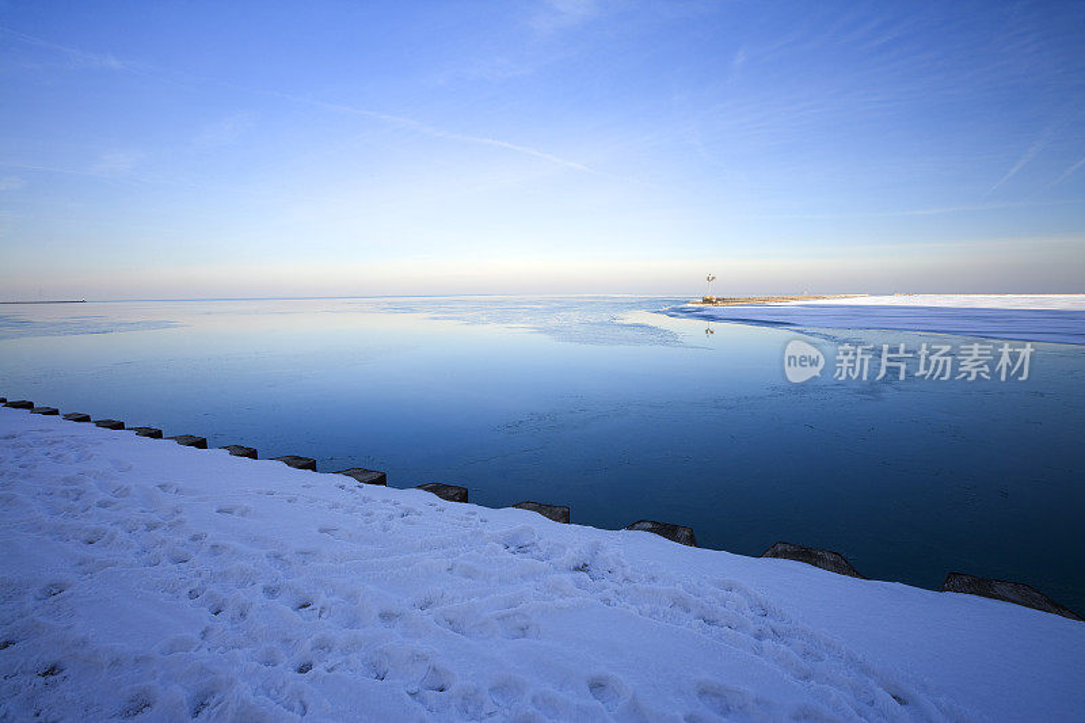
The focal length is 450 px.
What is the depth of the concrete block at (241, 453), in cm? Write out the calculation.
Edges: (221, 447), (257, 454)
True size ~ 44.1 cm
Size in pixels = sqrt((257 - 221)**2 + (454 - 447)**2) = 37 px
Depth = focal length * true size / size in pixels = 450 * 44.1 / 37 = 536.4 cm
